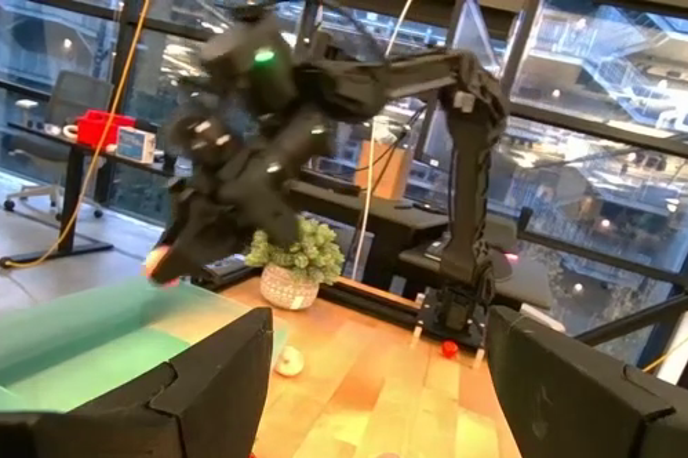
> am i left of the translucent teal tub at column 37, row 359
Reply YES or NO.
NO.
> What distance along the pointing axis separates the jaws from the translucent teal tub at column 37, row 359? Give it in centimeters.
About 24.6 centimeters.
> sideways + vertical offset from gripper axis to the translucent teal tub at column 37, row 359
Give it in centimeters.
Left: 28.2 centimeters; down: 17.1 centimeters.
